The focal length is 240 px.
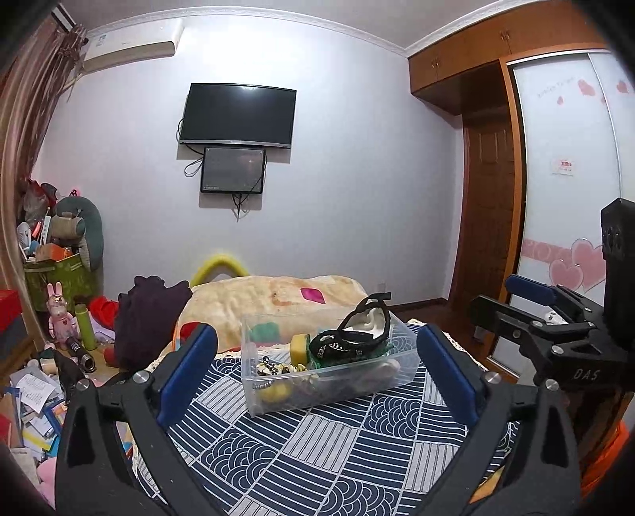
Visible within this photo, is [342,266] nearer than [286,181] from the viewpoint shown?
No

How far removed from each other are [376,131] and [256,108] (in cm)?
93.8

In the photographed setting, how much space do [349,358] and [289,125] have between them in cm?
151.7

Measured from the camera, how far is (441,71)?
1.34 m

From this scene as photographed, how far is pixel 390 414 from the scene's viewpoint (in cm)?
26.6

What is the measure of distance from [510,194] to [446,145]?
0.81 m

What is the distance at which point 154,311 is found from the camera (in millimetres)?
626

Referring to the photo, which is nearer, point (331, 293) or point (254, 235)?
point (331, 293)

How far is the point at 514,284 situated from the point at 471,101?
90.74 inches

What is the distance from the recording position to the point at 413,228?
2.02 metres

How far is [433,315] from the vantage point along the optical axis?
6.865ft

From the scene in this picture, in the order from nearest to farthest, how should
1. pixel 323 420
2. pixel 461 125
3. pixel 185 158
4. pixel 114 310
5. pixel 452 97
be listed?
pixel 323 420, pixel 114 310, pixel 185 158, pixel 452 97, pixel 461 125

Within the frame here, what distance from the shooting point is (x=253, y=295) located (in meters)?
0.81

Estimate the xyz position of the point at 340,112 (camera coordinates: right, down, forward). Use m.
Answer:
(0.164, -1.063, 1.574)

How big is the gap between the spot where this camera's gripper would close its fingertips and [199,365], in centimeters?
6.7

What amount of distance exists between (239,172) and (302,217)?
527mm

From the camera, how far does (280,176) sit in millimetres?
1541

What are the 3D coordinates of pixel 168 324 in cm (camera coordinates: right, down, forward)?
(-45.8, 20.6, 62.6)

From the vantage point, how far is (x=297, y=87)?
4.671ft

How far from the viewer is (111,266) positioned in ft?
4.05

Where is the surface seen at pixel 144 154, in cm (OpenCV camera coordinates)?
(-112.0, -66.0, 118.1)

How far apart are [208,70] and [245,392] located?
6.018 feet

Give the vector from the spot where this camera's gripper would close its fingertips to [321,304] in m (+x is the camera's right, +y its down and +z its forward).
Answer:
(0.011, 0.133, 0.716)

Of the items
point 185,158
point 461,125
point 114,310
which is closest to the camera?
point 114,310

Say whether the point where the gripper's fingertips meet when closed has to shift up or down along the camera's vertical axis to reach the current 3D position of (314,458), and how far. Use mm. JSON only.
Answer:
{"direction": "down", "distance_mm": 193}

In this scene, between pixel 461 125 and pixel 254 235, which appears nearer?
pixel 254 235

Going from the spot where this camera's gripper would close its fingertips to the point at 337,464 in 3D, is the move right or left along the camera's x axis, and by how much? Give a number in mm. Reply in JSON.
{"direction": "right", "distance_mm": 22}
